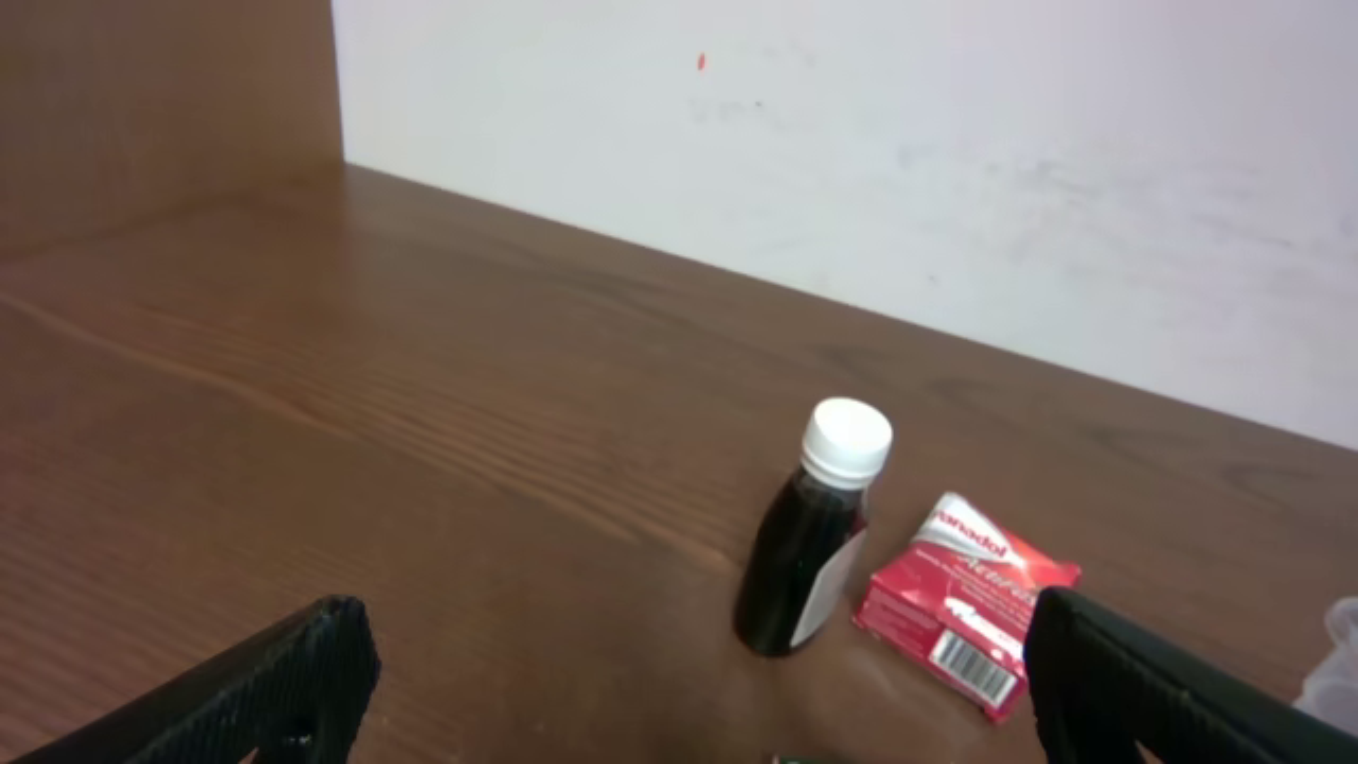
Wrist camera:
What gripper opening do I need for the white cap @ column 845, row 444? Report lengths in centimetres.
2.9 centimetres.
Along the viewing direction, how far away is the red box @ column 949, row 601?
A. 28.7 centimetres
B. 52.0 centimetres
A
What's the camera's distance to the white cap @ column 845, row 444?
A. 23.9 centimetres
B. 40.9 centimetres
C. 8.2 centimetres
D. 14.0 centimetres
A
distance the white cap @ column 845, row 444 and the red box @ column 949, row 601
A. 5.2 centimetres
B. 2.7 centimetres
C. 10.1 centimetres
C
